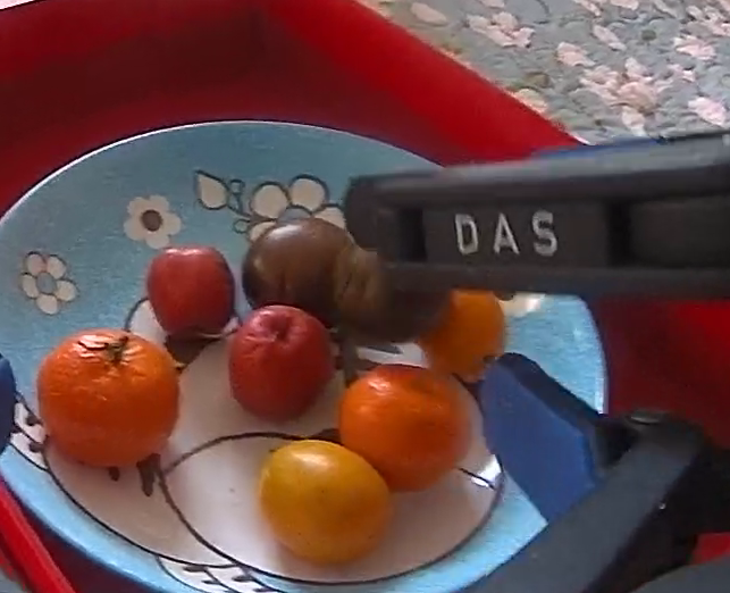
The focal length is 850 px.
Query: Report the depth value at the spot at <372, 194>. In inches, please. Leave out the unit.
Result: 6.5
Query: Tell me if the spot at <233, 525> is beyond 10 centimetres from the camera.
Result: yes
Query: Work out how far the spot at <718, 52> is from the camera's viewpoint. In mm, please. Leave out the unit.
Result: 539
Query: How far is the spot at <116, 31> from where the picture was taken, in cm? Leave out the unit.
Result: 34.8
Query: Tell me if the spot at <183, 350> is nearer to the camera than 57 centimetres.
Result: yes
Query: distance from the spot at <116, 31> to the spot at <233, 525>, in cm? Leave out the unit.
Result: 22.5
